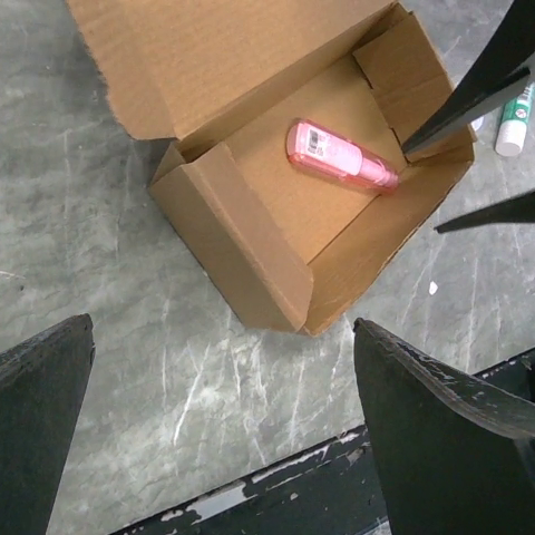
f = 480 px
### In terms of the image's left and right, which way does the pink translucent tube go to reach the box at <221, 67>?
Left

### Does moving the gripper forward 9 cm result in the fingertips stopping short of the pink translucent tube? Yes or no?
Yes

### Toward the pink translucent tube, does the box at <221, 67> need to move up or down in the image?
Down

